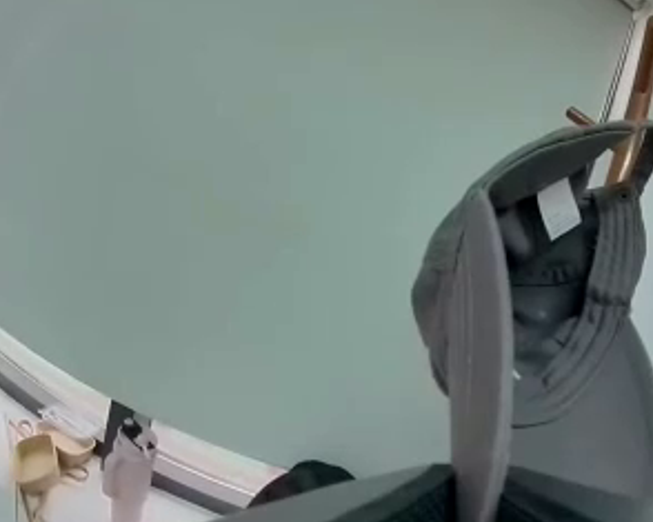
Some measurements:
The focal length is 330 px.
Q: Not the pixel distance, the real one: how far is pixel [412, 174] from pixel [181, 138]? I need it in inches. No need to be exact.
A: 22 inches.
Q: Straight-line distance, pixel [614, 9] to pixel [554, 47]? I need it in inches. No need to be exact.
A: 17 inches.
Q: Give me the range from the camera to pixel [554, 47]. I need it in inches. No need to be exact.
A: 32 inches.
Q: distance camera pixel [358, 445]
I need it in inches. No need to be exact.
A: 30 inches.
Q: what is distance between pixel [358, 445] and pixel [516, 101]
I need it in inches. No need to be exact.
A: 40 inches.
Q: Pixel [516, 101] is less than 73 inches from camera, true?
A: Yes.
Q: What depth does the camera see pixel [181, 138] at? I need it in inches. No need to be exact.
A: 33 inches.
